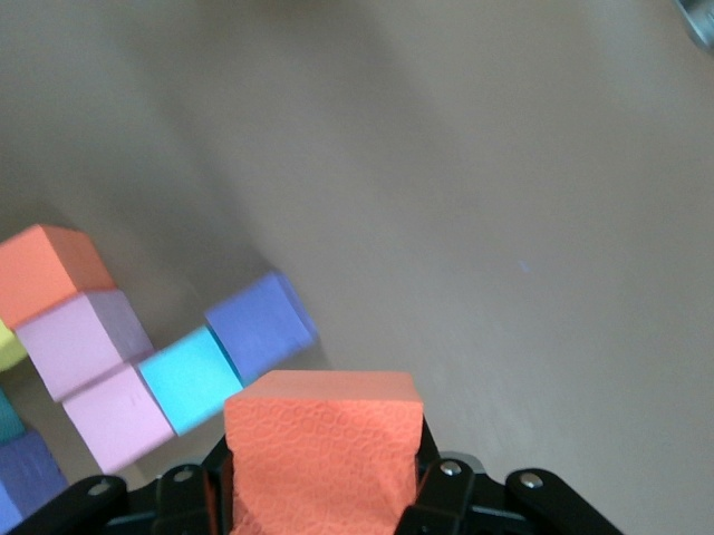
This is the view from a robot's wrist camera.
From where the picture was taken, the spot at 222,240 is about 39 centimetres away.
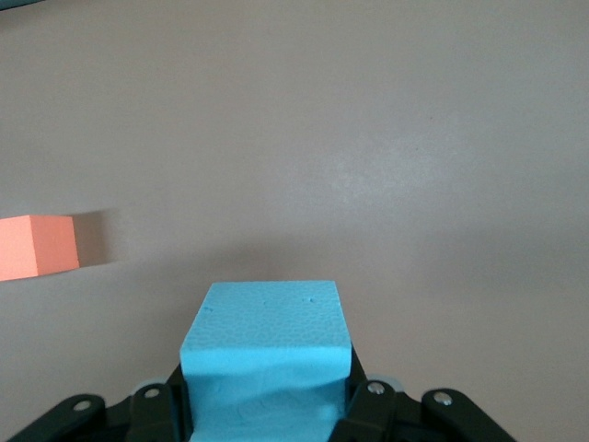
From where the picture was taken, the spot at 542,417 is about 38 centimetres away.
